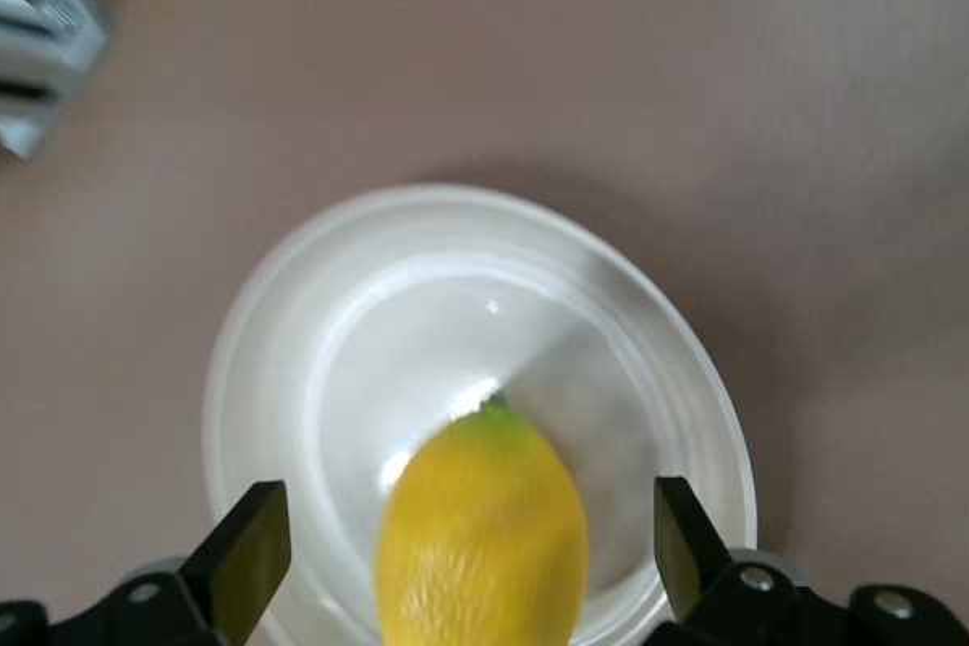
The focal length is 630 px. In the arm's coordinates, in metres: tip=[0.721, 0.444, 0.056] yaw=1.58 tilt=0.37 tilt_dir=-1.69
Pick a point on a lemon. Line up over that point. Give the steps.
Lemon: pixel (481, 557)
Going straight down, the gripper lands at: (487, 474)
Offset right in the picture ≈ 0.002 m
Offset up in the picture ≈ -0.018 m
Picture right, in the arm's axes = (cos(yaw), sin(yaw)) = (cos(1.58), sin(1.58)) = (-0.009, 1.000)
Picture up, in the arm's axes = (-sin(yaw), cos(yaw)) = (-1.000, -0.009)
Move = offset right × picture right + offset up × picture up = 0.002 × (-0.009, 1.000) + (-0.018) × (-1.000, -0.009) = (0.018, 0.002) m
Target = tip + move = (0.721, 0.444) + (0.018, 0.002) = (0.739, 0.446) m
Length of the move = √(0.018² + 0.002²) = 0.018 m
Lined up before the move (within 0.02 m)? 0.018 < 0.02, so yes
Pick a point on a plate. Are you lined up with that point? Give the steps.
Plate: pixel (419, 298)
Going straight down, the gripper lands at: (487, 474)
Offset right in the picture ≈ -0.037 m
Offset up in the picture ≈ 0.043 m
Picture right, in the arm's axes = (cos(yaw), sin(yaw)) = (cos(1.58), sin(1.58)) = (-0.009, 1.000)
Picture up, in the arm's axes = (-sin(yaw), cos(yaw)) = (-1.000, -0.009)
Move = offset right × picture right + offset up × picture up = -0.037 × (-0.009, 1.000) + 0.043 × (-1.000, -0.009) = (-0.043, -0.037) m
Target = tip + move = (0.721, 0.444) + (-0.043, -0.037) = (0.678, 0.407) m
Length of the move = √((-0.043)² + (-0.037)²) = 0.057 m
Lined up (within 0.02 m)? 0.057 ≥ 0.02, so no
